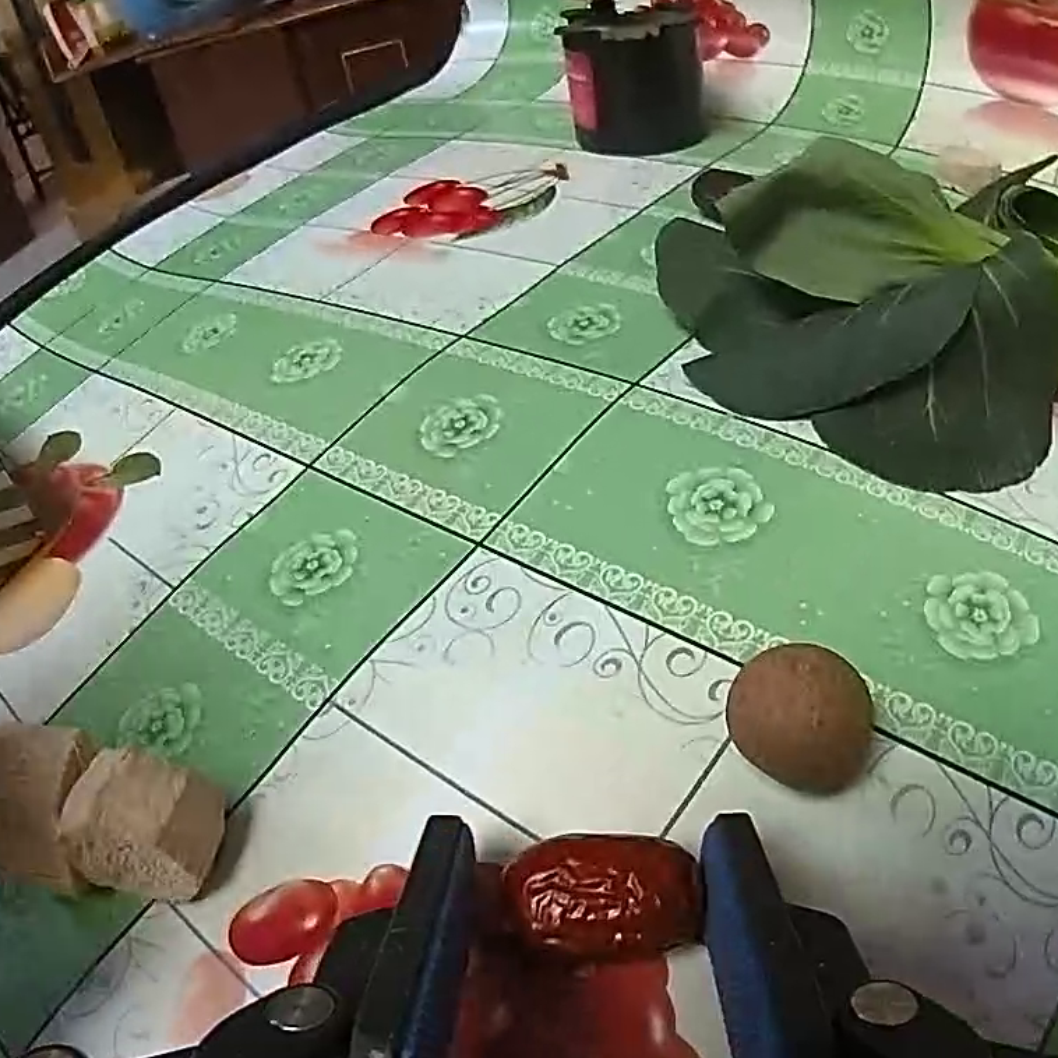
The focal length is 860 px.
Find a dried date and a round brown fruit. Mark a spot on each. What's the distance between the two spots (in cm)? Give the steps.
Dried date: pixel (598, 899), depth ≈ 11.3 cm
Round brown fruit: pixel (800, 720), depth ≈ 12.2 cm
Gap in the image plane ≈ 3.8 cm
Depth gap = 12.2 - 11.3 = 0.9 cm
Total distance = √(gap in the image plane² + depth gap²) = √(3.8² + 0.9²) = 3.9 cm
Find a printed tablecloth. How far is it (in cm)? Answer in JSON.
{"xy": [706, 501], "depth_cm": 17.6}
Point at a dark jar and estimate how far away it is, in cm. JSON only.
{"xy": [637, 76], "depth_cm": 28.5}
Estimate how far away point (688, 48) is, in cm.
28.3
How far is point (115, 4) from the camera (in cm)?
120.4
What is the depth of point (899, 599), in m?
0.15
